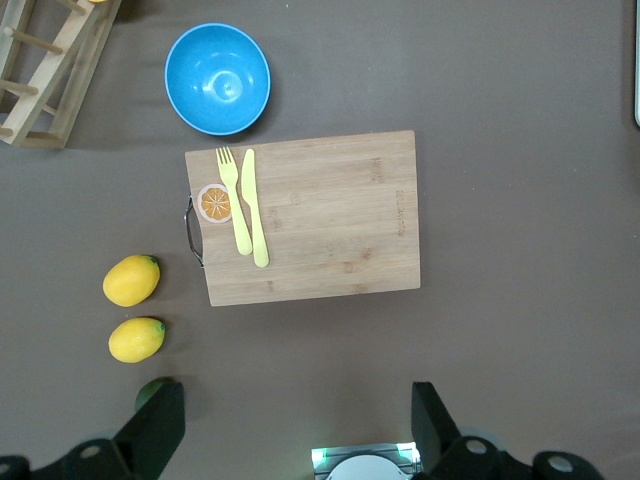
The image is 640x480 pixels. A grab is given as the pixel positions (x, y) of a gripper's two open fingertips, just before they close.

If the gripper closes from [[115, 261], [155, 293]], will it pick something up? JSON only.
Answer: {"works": true}

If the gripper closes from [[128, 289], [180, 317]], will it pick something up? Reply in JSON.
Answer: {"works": false, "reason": "finger_hits_object"}

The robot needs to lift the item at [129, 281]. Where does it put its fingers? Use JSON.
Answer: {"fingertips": [[117, 255], [153, 301]]}

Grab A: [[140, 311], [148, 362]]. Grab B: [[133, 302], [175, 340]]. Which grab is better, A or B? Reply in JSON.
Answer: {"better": "A", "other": "slips"}

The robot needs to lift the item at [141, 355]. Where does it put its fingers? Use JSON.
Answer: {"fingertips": [[117, 318], [161, 355]]}

